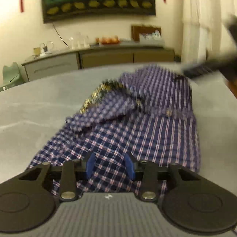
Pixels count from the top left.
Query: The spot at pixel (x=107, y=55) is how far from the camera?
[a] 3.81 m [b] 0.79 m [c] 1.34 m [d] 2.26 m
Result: c
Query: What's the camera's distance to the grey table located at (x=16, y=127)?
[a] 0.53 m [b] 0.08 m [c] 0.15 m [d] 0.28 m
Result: d
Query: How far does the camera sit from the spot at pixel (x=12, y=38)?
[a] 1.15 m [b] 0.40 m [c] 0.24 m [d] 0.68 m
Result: a
